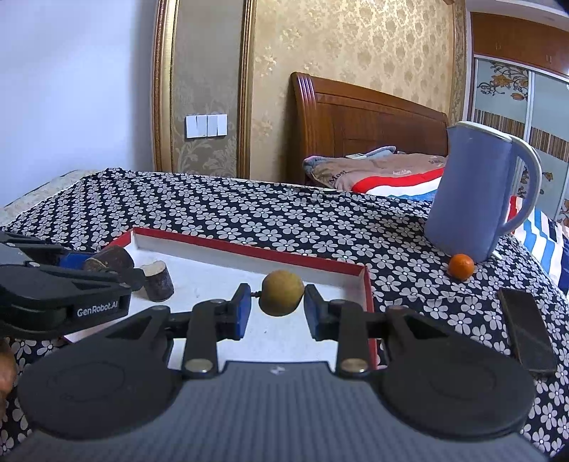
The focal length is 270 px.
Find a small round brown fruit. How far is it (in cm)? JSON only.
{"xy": [283, 288], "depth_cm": 13.8}
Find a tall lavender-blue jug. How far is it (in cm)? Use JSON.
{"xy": [467, 215], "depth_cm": 36.9}
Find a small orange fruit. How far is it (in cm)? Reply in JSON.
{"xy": [461, 265], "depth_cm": 32.5}
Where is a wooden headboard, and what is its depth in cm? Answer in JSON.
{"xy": [342, 119], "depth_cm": 129.6}
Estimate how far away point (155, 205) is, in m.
0.508
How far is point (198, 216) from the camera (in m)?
0.473
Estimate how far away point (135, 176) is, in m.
0.670
